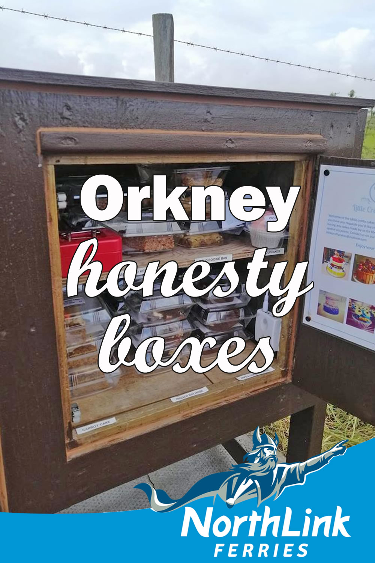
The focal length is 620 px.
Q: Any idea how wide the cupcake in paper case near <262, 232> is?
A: 0.08 m.
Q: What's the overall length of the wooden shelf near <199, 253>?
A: 0.49 m.
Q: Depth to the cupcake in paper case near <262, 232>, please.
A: 1.33 m.
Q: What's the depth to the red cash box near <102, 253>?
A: 1.21 m.
